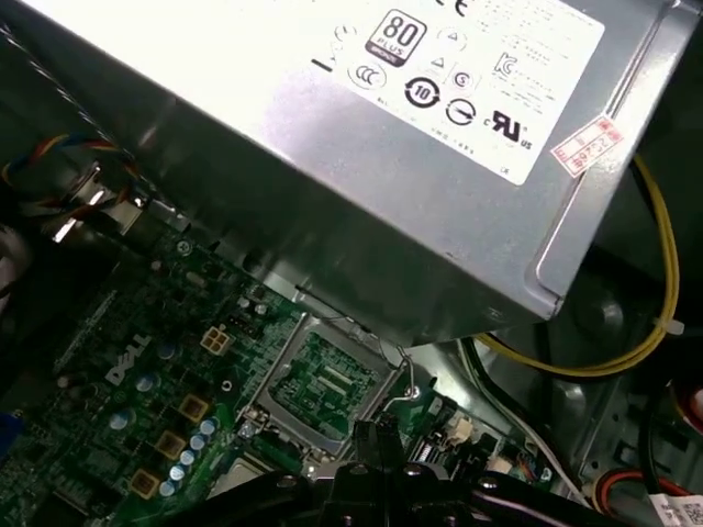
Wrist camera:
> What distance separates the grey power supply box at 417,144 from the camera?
In this image, the depth of the grey power supply box at 417,144 is roughly 3.2 inches.
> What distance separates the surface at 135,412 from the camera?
In this image, the depth of the surface at 135,412 is roughly 7.8 inches.
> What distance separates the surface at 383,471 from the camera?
In this image, the depth of the surface at 383,471 is roughly 4.4 inches.
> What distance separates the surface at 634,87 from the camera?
In this image, the depth of the surface at 634,87 is roughly 3.4 inches.
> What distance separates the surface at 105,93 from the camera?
In this image, the depth of the surface at 105,93 is roughly 4.2 inches.
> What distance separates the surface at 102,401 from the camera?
In this image, the depth of the surface at 102,401 is roughly 7.8 inches.
